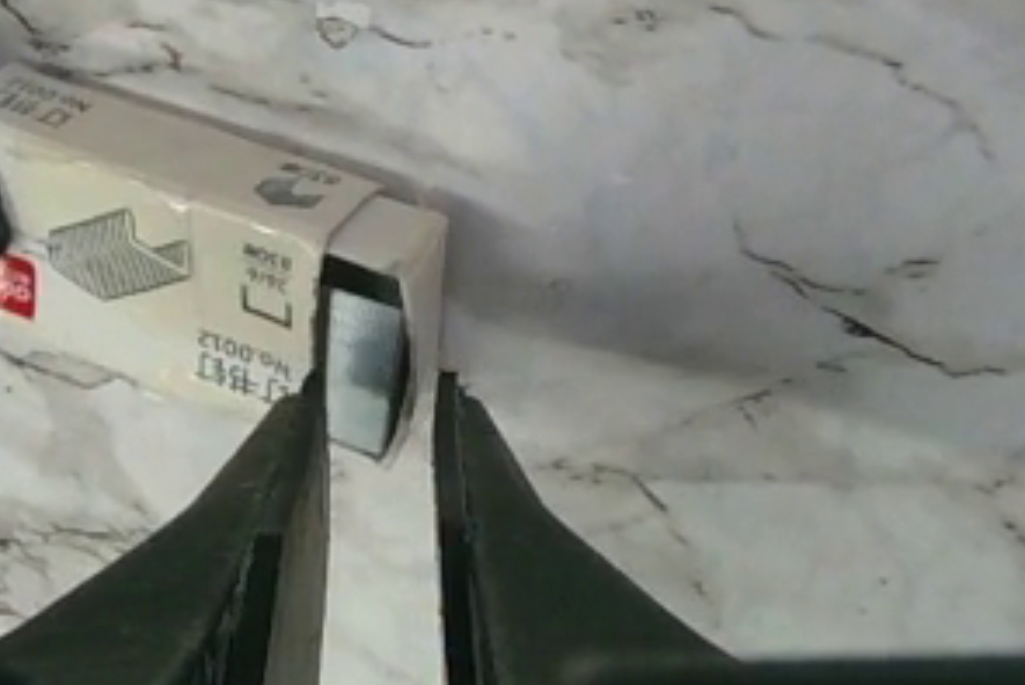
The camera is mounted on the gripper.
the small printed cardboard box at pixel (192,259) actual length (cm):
5.7
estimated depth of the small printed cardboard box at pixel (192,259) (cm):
15.9
